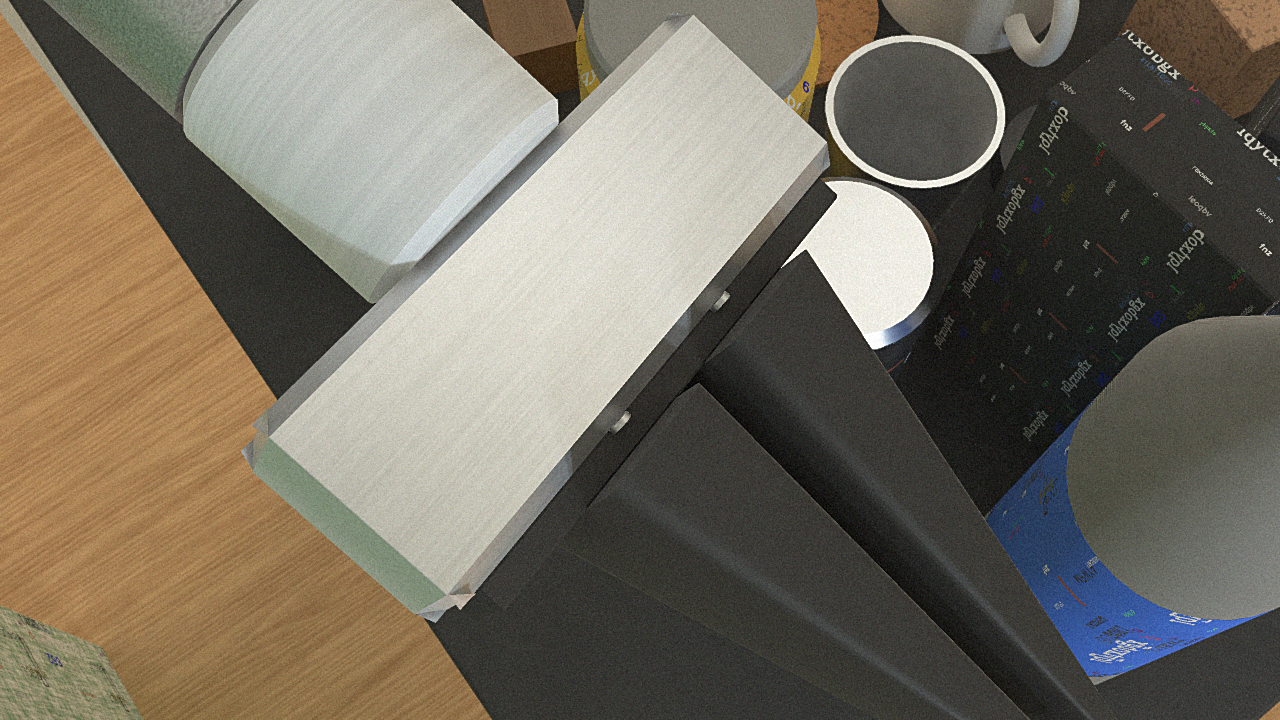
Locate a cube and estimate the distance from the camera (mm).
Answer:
(537, 39), 563 mm

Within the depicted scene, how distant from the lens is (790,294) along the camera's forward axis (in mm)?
240

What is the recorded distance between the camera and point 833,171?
1.689 ft

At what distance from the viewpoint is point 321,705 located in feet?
4.493

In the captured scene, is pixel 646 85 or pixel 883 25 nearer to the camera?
pixel 646 85

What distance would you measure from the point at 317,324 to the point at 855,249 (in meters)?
0.247

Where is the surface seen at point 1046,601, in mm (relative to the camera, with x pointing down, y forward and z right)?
(78, 407, 131)

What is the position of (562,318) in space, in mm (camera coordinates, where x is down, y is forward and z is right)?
(-8, 231, -14)

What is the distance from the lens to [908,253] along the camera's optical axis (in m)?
0.425

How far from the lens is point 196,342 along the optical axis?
5.022 ft

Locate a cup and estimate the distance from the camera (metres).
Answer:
[913, 120], 0.545 metres

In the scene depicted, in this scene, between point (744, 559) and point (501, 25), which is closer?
point (744, 559)

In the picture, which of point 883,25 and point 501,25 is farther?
point 883,25

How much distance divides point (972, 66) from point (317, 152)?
1.147 feet

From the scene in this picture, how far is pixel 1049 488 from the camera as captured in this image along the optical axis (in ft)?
1.254

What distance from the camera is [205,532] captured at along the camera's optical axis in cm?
144.2

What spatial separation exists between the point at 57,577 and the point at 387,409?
1377mm

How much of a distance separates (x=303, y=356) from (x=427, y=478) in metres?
0.351

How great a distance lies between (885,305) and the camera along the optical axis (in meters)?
0.418
